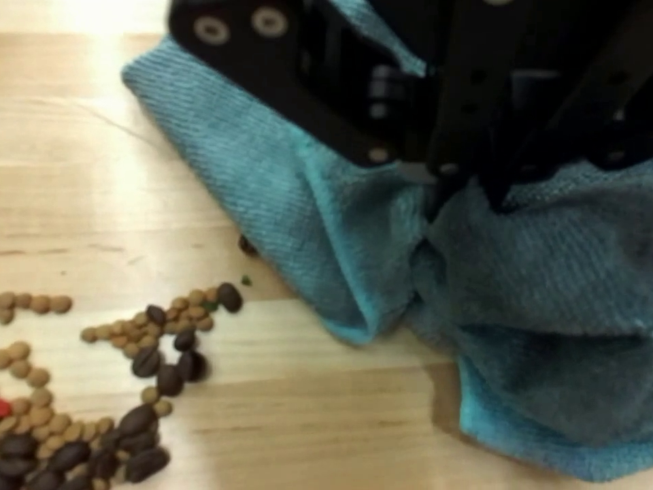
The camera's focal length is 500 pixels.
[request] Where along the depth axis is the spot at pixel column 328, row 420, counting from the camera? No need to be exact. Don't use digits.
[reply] twenty-one centimetres
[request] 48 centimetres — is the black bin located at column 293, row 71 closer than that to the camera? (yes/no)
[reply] no black bin in view
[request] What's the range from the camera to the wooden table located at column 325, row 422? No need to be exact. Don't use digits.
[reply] twenty-one centimetres
